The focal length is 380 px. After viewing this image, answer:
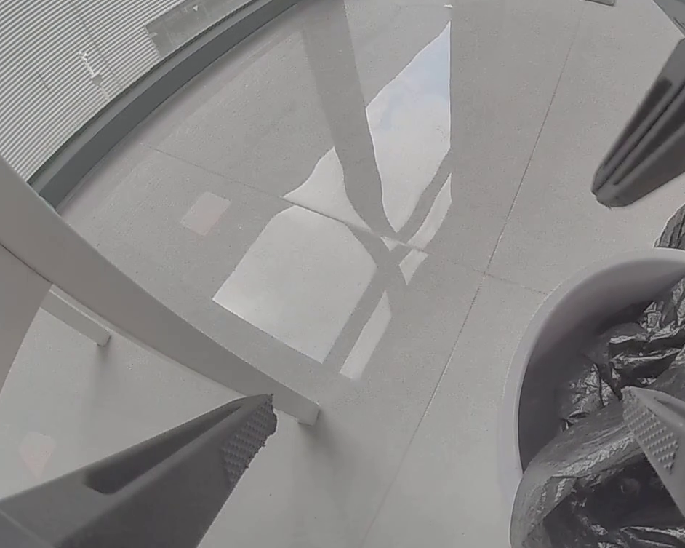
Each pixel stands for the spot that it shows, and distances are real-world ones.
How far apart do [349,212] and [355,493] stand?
387 millimetres

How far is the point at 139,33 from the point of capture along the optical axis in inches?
33.09

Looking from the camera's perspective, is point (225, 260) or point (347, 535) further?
point (225, 260)

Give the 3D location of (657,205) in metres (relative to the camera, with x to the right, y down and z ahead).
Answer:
(0.483, -0.093, 0.443)

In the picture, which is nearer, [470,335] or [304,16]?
[470,335]

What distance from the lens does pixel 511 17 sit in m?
0.798

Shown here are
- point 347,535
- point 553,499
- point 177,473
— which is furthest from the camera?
point 347,535

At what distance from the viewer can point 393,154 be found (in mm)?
627

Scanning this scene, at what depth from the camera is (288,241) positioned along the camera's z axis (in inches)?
23.18

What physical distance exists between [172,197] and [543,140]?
698 millimetres

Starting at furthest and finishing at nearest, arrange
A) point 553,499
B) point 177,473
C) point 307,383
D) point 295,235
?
point 295,235, point 307,383, point 553,499, point 177,473

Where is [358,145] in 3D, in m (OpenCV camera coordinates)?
(0.024, -0.231, 0.658)

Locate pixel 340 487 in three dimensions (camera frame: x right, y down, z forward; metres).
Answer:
(-0.011, 0.238, 0.404)

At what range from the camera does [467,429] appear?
0.395 metres

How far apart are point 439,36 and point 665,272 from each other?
85.4cm

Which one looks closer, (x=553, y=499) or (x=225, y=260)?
(x=553, y=499)

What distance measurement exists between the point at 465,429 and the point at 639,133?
0.369 m

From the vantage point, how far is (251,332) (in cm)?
52.8

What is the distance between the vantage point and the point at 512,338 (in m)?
0.428

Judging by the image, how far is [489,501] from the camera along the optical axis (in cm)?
35.1

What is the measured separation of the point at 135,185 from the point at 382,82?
0.572 meters

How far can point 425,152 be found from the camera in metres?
0.611

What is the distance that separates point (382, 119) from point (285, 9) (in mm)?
734
